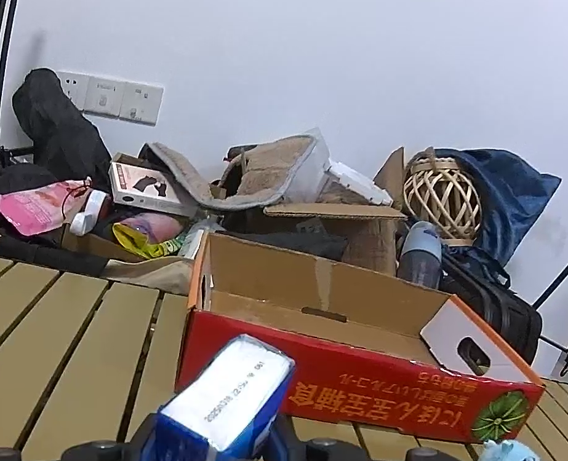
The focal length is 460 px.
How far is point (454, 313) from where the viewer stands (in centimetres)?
54.9

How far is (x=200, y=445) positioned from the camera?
0.355 ft

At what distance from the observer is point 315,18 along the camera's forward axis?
100.1cm

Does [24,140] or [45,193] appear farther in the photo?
[24,140]

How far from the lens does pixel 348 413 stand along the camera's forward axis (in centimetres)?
34.0

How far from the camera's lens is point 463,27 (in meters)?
1.055

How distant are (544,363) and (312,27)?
1201 millimetres

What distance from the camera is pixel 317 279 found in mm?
553

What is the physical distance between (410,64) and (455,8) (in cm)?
22.5

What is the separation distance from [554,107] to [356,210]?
910 millimetres

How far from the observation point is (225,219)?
64.0 centimetres

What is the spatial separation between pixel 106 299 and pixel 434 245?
1.772ft

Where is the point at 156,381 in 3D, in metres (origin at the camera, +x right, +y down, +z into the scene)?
(-0.098, 0.116, 0.331)

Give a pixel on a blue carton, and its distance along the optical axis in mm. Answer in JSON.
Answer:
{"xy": [219, 440], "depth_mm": 109}

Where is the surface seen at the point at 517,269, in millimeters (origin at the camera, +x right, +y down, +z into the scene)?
(698, 87, 1240)

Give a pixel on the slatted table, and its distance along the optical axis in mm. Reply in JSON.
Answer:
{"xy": [71, 342], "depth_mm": 348}

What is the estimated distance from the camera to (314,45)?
1.018 meters

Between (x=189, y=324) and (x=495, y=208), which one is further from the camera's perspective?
(x=495, y=208)

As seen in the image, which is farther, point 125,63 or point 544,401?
point 125,63
